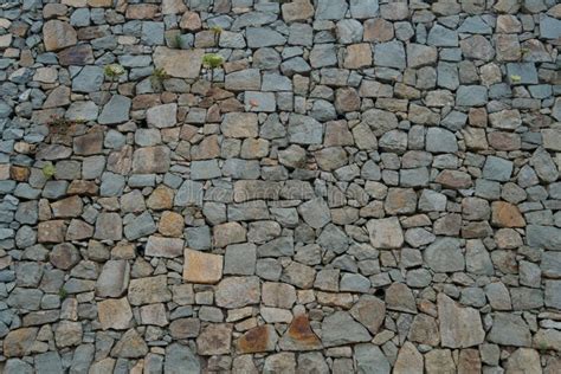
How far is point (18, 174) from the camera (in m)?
5.40
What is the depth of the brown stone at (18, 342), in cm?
495.7
